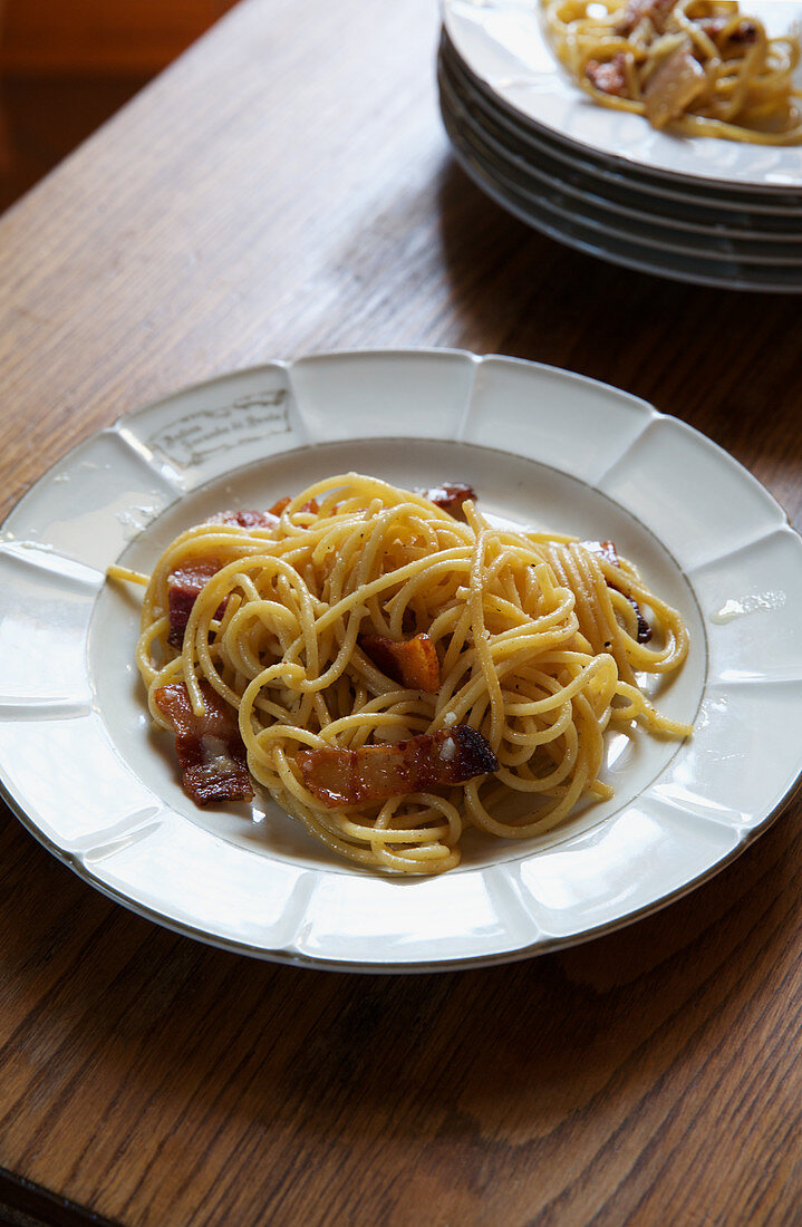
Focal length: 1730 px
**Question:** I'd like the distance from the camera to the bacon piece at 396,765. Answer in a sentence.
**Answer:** From the viewpoint of this photo, the bacon piece at 396,765 is 0.522 m away.

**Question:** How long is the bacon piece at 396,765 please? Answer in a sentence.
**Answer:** The length of the bacon piece at 396,765 is about 0.057 m.

